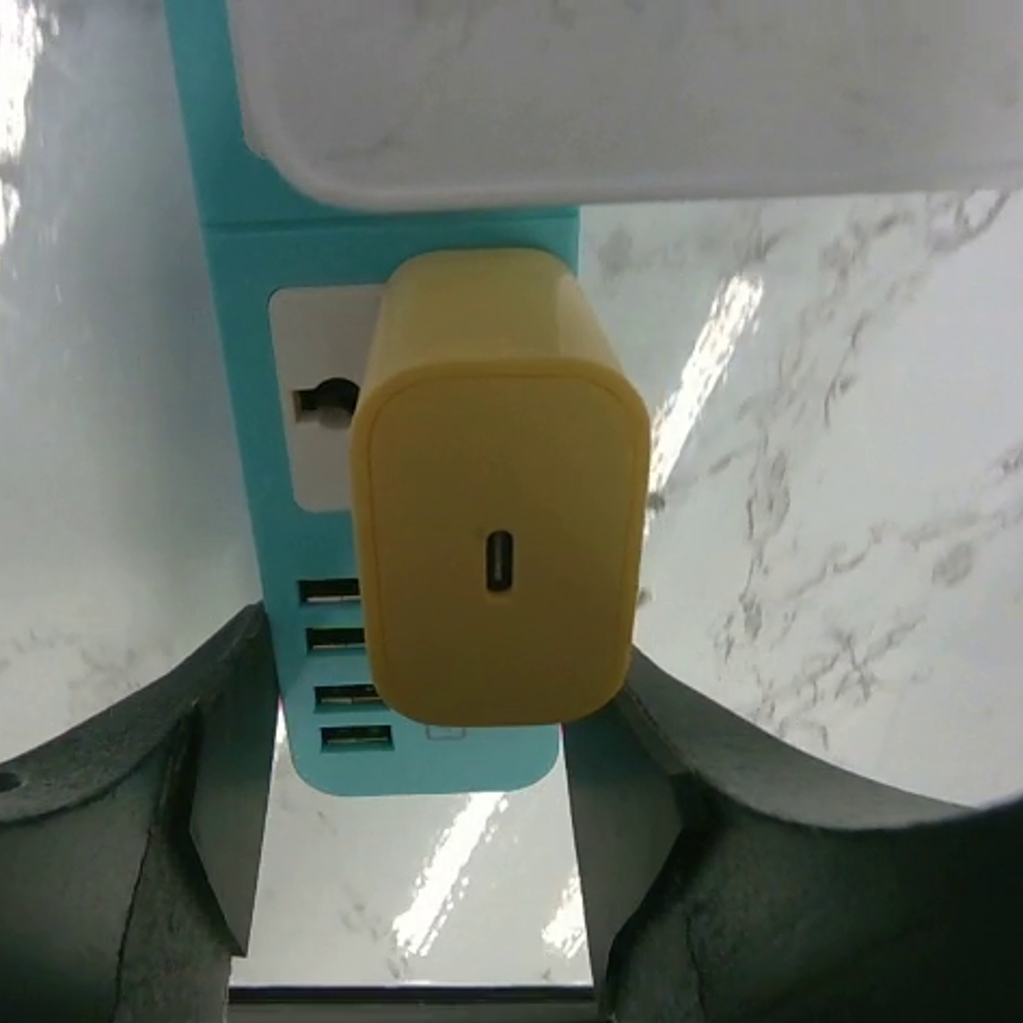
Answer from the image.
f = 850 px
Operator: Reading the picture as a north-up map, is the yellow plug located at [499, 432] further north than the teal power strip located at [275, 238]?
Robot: no
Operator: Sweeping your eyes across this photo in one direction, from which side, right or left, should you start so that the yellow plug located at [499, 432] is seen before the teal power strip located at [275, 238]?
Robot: right
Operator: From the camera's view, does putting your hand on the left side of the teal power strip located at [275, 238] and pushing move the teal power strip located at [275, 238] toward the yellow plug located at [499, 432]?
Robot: yes
